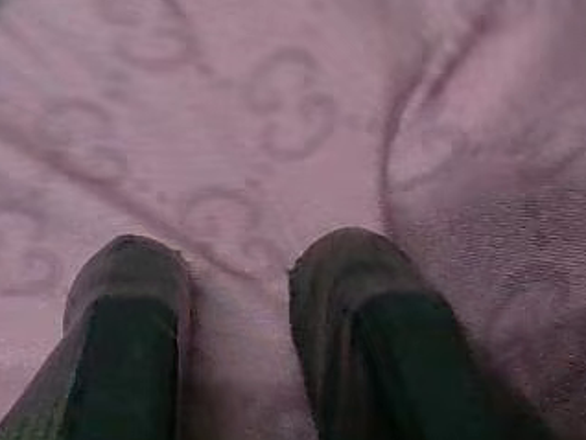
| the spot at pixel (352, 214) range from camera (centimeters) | 11.0 |
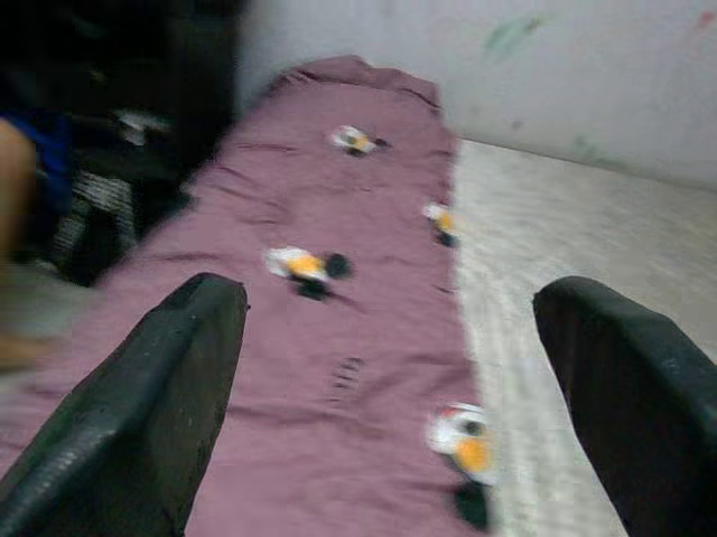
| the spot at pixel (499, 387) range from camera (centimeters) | 58.8 |
